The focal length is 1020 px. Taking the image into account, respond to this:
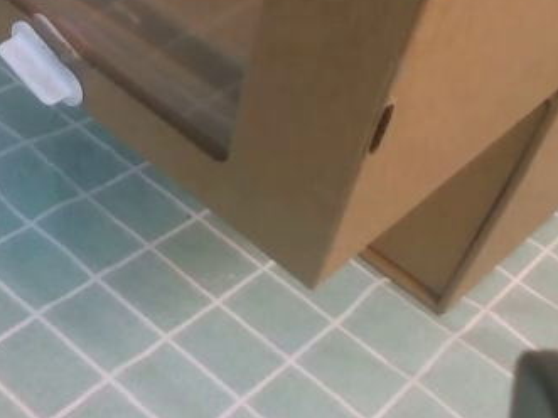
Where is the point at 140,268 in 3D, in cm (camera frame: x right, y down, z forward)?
(-7.0, 3.0, 51.2)

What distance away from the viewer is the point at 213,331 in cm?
49.5

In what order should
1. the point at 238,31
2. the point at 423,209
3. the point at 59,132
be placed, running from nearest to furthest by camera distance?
the point at 238,31
the point at 423,209
the point at 59,132

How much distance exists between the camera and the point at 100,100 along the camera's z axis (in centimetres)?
37.6

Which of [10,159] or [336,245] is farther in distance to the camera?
[10,159]

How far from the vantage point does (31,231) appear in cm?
51.0

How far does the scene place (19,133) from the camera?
0.565 meters

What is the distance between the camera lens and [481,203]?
1.655 feet

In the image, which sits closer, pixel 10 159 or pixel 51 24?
pixel 51 24

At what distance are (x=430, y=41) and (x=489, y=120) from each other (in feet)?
0.377

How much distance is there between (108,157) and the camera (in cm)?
57.1

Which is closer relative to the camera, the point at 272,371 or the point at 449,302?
the point at 272,371

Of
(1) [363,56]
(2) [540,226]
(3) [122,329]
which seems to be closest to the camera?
(1) [363,56]

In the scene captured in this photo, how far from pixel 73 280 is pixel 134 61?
17.0 centimetres

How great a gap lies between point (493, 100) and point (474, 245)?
0.519 feet

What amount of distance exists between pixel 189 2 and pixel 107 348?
0.198 m

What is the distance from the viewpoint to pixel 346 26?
279 millimetres

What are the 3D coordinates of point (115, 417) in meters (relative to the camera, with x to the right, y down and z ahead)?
(-0.071, 0.091, 0.441)

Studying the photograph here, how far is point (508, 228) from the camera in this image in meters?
0.538

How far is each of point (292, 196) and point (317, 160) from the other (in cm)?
2.1

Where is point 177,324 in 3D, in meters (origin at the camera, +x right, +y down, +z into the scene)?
(-0.049, 0.056, 0.491)

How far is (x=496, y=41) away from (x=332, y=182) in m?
0.068

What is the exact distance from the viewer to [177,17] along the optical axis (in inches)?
13.16
